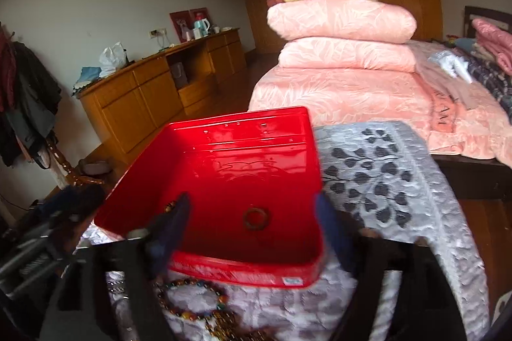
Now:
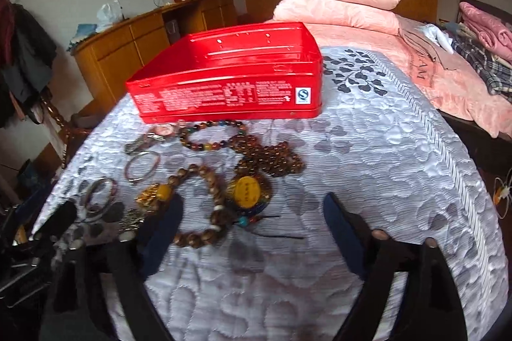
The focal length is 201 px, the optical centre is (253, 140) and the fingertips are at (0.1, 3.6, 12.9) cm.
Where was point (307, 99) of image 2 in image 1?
[298, 283]
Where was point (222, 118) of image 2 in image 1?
[201, 278]
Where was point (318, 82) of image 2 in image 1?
[313, 268]
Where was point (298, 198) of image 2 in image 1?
out of view
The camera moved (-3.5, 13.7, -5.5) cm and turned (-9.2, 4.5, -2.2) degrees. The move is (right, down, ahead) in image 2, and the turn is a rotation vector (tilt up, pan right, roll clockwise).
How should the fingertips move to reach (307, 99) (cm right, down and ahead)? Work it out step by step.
Match in image 1: (298, 283)
Lens distortion: too large to triangulate
Depth by eye ~ 20.3 cm
Right of the camera ~ 5.7 cm
Down from the camera ~ -4.3 cm
From the fingertips = (right, down, depth) - fingertips = (5.7, -4.3, 20.3) - (0.1, 3.6, 12.9) = (5.6, -7.9, 7.4) cm
Between the fingers? no
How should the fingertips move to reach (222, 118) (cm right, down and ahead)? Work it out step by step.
Match in image 1: (201, 278)
Lens distortion: too large to triangulate
Depth by eye ~ 23.3 cm
Right of the camera = (x - centre x) * depth / focal length = (222 - 253) * 23.3 / 201 = -3.6 cm
Down from the camera = (y - centre y) * depth / focal length = (118 - 140) * 23.3 / 201 = -2.6 cm
From the fingertips = (right, down, depth) - fingertips = (-3.6, -2.6, 23.3) - (0.1, 3.6, 12.9) = (-3.7, -6.2, 10.4) cm
Between the fingers? no
